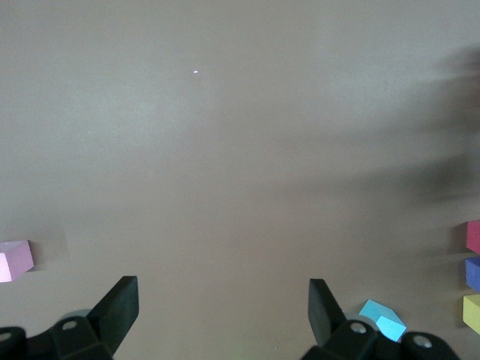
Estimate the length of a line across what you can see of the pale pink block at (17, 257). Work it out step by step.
True size ≈ 7.3 cm
Edges: (17, 241), (17, 278)
Size in the image = 278 - 241 = 37 px
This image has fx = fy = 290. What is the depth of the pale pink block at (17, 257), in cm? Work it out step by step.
Distance from the camera = focal length * true size / size in the image = 290 * 7.3 / 37 = 57.2 cm
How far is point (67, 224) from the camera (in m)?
0.59
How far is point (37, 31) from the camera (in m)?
0.52
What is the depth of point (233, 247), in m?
0.61
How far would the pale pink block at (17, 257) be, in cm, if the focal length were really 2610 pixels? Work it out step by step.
Distance from the camera = focal length * true size / size in the image = 2610 * 7.3 / 37 = 514.9 cm
